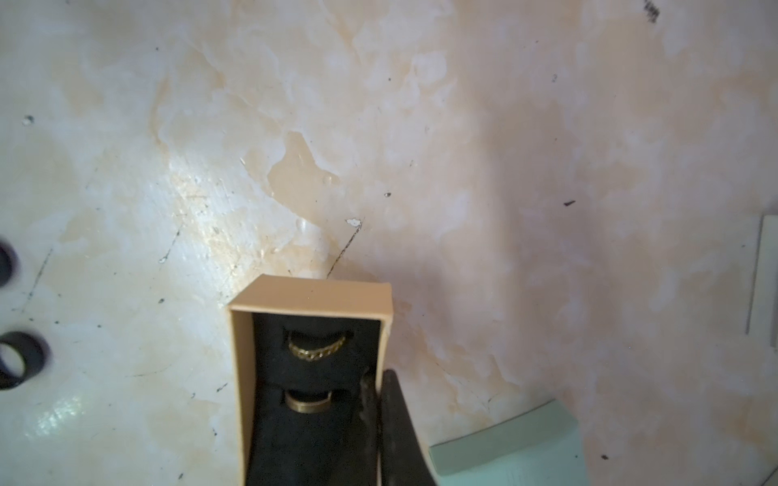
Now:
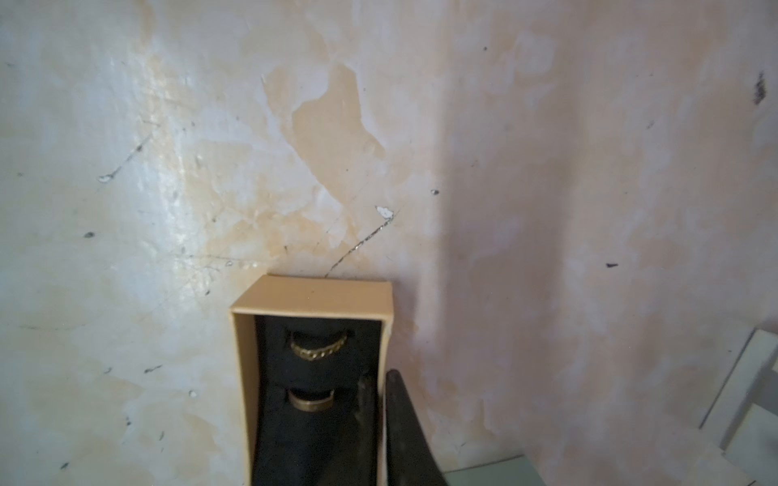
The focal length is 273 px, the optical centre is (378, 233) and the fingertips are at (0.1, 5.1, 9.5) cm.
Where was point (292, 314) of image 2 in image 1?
[290, 312]
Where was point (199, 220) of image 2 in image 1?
[226, 269]
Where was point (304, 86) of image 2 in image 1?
[269, 155]
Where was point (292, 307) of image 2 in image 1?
[290, 305]
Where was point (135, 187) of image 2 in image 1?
[181, 259]
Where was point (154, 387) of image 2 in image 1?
[226, 401]
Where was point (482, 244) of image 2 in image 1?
[441, 222]
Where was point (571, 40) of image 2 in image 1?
[456, 45]
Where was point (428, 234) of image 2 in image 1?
[393, 227]
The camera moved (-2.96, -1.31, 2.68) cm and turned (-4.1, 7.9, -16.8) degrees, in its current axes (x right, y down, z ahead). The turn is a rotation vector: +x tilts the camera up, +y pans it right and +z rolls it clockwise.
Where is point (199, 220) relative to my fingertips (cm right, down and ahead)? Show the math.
In image 1: (226, 269)
Lens distortion: small
Without the rotation = (226, 269) rotated by (4.1, -7.9, 16.8) degrees = (171, 197)
Parallax in x = 171 − 199 = -28 px
Pixels from centre = 171 − 378 = -207 px
Depth = (focal length × move right − pixels from centre × move ahead) ÷ parallax = (273 × (-2.96) − (-207) × 2.68) ÷ (-28) = (-808.08 − (-554.76)) ÷ (-28) = -253.32 ÷ (-28) = 9.0 cm
Right of the camera = (x − centre x) × depth ÷ focal length = (199 − 378) × 9.0 ÷ 273 = -5.9 cm
Down from the camera = (y − centre y) × depth ÷ focal length = (220 − 233) × 9.0 ÷ 273 = -0.4 cm
From the fingertips = (right, down, depth) − fingertips = (-5.9, -0.4, 9.0) − (0.1, 5.1, 9.5) = (-6.0, -5.5, -0.5) cm
Would closing now pinch that exact spot? no
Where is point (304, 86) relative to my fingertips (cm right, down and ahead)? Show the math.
In image 1: (269, 155)
Lens distortion: small
Without the rotation = (269, 155) rotated by (4.1, -7.9, 16.8) degrees = (253, 91)
Parallax in x = 253 − 304 = -51 px
Pixels from centre = 253 − 378 = -125 px
Depth = (focal length × move right − pixels from centre × move ahead) ÷ parallax = (273 × (-2.96) − (-125) × 2.68) ÷ (-51) = (-808.08 − (-335)) ÷ (-51) = -473.08 ÷ (-51) = 9.3 cm
Right of the camera ≈ -2.5 cm
Down from the camera ≈ -4.7 cm
From the fingertips = (right, down, depth) − fingertips = (-2.5, -4.7, 9.3) − (0.1, 5.1, 9.5) = (-2.6, -9.8, -0.2) cm
Would closing now pinch that exact spot? no
